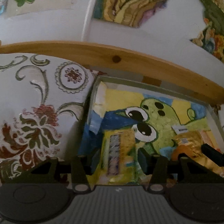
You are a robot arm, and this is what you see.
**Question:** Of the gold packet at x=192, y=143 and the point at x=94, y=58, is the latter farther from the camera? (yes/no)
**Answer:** Yes.

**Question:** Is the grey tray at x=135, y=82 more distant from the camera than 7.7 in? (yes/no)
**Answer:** Yes.

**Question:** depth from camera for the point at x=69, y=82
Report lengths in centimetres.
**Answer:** Maybe 21 cm.

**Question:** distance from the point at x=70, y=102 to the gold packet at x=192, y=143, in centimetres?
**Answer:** About 24 cm, straight-line.

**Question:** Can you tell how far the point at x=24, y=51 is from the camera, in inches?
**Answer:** Approximately 10 in.

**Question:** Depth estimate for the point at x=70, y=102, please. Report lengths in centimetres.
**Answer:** It's roughly 20 cm from the lens.

